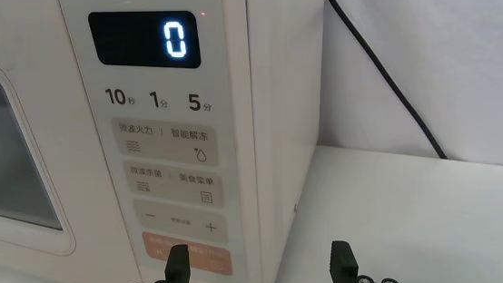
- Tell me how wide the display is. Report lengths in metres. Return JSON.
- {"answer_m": 0.024}
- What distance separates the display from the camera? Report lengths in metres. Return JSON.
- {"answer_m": 0.154}
